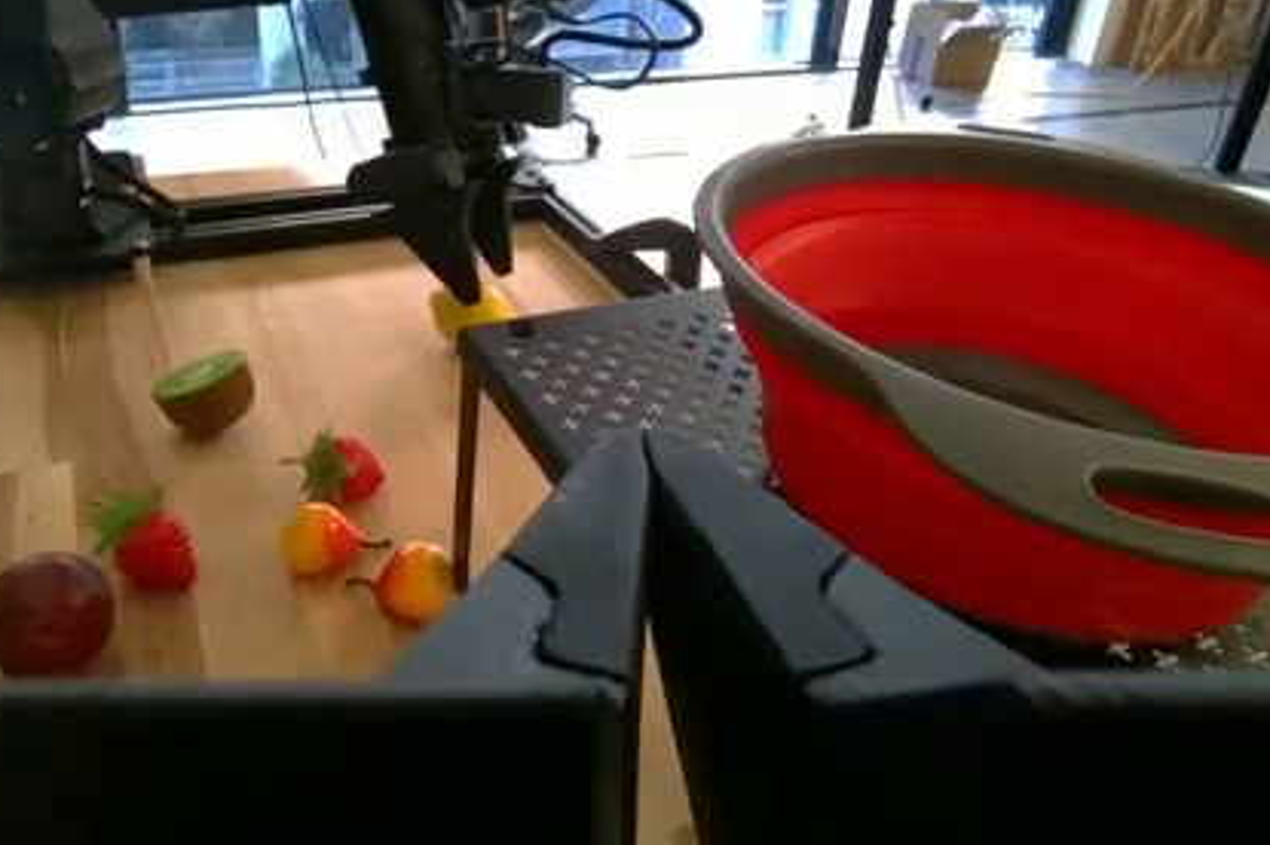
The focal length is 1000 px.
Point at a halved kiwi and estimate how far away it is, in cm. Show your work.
Pixel: (206, 390)
Opposite edges: (169, 415), (251, 374)
Span in the image = √((251 − 169)² + (415 − 374)²) = 92 px
True span ≈ 4.5 cm
Depth = focal length × true span ÷ span in the image = 1000 × 4.5 ÷ 92 = 48.9 cm
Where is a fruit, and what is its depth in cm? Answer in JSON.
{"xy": [47, 598], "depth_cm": 36.7}
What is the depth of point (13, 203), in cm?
65.7
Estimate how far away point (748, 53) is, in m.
4.241
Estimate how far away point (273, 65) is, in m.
3.653
